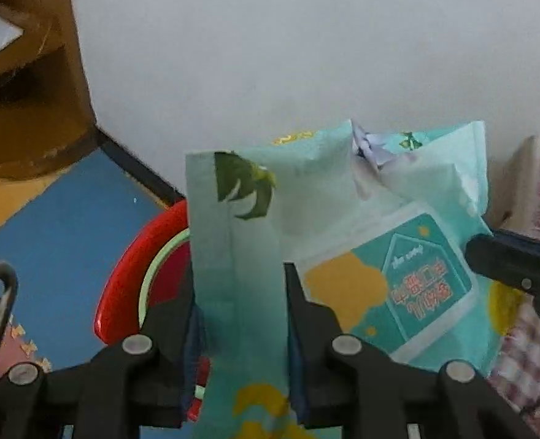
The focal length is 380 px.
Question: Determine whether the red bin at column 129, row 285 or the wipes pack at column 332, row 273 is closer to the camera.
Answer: wipes pack

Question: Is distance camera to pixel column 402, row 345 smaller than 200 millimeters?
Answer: Yes.

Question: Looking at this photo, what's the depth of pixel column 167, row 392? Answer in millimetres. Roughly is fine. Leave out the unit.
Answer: 71

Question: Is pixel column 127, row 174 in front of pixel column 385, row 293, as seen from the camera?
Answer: No.

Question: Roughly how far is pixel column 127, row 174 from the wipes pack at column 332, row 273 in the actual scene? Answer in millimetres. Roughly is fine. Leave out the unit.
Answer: 1034

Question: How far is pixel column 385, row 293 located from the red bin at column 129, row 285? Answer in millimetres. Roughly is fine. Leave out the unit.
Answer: 401

